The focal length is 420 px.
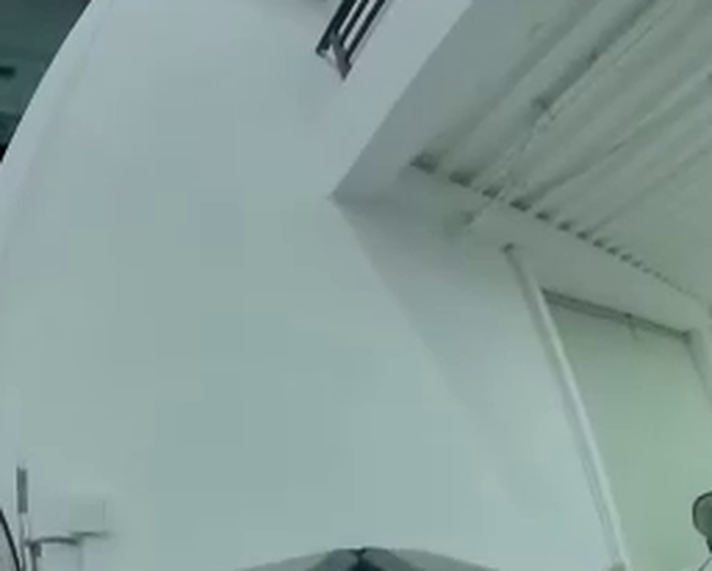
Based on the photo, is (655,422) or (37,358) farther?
(655,422)

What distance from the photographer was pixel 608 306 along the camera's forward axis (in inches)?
119.57

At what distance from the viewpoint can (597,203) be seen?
7.971 feet

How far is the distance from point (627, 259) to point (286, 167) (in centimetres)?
287.7

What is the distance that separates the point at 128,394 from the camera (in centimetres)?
88.8

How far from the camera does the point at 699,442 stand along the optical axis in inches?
121.09

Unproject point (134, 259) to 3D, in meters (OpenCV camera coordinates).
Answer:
(-0.616, -0.086, 1.090)

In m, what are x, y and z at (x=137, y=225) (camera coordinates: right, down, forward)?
(-0.641, -0.190, 1.155)

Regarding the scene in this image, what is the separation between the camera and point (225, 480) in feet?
2.931

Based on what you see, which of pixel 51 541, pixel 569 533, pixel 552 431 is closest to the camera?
pixel 51 541

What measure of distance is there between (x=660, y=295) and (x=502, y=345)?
280.0 cm

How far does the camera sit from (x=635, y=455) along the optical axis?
2.246 m

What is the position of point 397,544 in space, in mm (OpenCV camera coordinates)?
(121, 711, 1013)

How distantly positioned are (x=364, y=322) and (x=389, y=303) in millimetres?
164

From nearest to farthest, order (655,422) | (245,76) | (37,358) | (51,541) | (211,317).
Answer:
(51,541)
(37,358)
(211,317)
(245,76)
(655,422)

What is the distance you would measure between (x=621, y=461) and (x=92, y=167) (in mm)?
2944

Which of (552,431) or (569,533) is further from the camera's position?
(552,431)

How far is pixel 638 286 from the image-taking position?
3148 millimetres

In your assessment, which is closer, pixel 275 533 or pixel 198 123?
pixel 275 533

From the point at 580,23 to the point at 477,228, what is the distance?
3.410ft

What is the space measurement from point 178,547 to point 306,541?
31.2 centimetres

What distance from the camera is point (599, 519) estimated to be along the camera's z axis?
1.516 meters

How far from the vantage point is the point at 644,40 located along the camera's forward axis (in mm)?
1502
